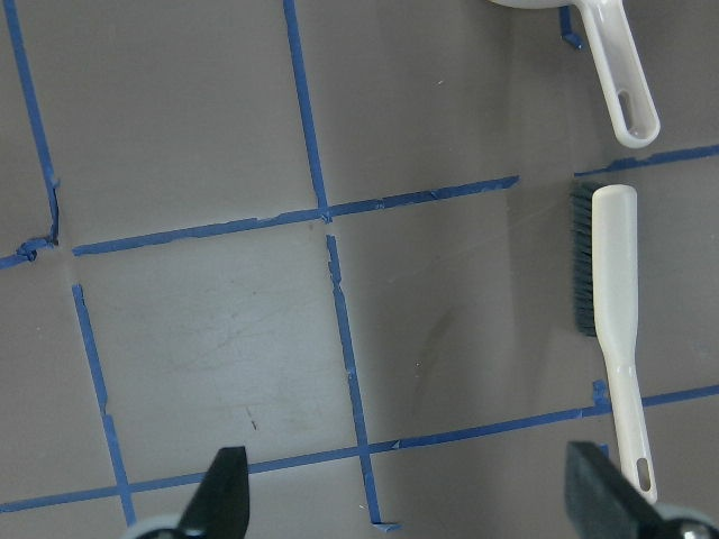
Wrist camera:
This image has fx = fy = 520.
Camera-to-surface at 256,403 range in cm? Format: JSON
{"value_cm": 50.7}
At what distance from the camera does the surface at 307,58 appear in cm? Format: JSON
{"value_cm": 46.5}
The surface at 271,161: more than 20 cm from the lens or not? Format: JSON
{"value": true}
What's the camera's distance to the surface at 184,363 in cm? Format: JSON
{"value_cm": 49.9}
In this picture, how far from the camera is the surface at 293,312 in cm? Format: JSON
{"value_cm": 49.6}
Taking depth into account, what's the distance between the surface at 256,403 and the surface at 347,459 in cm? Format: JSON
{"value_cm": 10.7}
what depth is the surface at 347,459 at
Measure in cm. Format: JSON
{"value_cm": 51.9}
